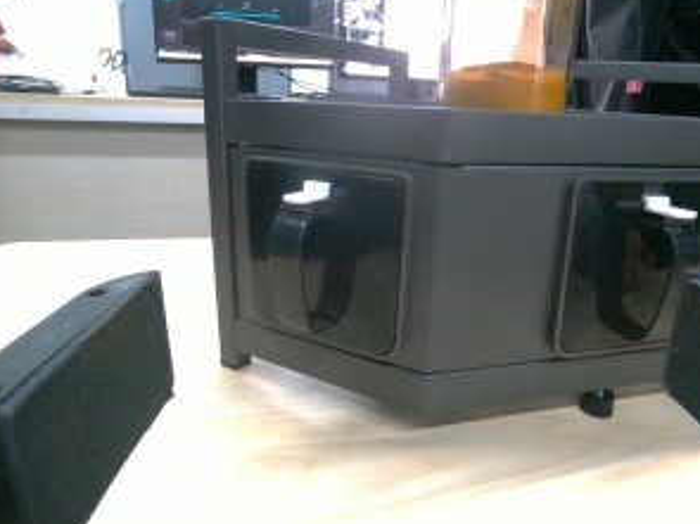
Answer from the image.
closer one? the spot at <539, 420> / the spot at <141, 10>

The nearer one is the spot at <539, 420>.

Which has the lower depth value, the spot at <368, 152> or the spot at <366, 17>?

It looks like the spot at <368, 152> is nearer.

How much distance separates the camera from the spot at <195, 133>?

I'd estimate 1.51 meters.

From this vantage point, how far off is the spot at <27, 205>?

1.45 meters, roughly.

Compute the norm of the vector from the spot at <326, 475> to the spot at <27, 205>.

They're about 1.57 meters apart.

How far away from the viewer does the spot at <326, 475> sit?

0.17 meters, roughly.

